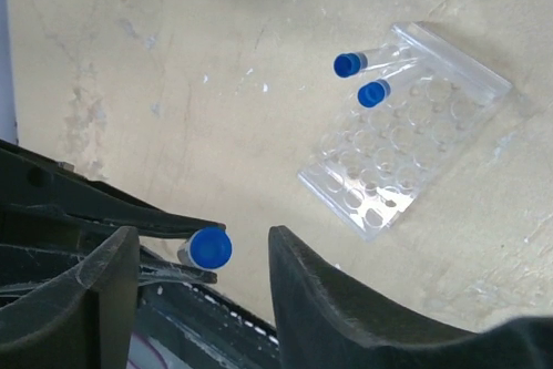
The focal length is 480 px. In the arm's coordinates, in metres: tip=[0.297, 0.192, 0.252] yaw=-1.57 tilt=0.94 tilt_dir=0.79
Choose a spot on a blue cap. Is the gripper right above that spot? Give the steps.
Blue cap: at (211, 245)
Where the gripper would land: (461, 132)
Error right in the image ≈ 0.000 m
Error up in the image ≈ -0.006 m
Image right, in the arm's axes = (cos(yaw), sin(yaw)) = (cos(-1.57), sin(-1.57)) = (0.001, -1.000)
Image up, in the arm's axes = (-sin(yaw), cos(yaw)) = (1.000, 0.001)
Move = error right · image right + error up · image up = 0.000 · (0.001, -1.000) + (-0.006) · (1.000, 0.001) = (-0.006, 0.000) m
Target = tip + move = (0.297, 0.192) + (-0.006, 0.000) = (0.291, 0.192) m
Length of the move = √((-0.006)² + 0.000²) = 0.006 m
Lined up (within 0.02 m)? 0.006 < 0.02, so yes
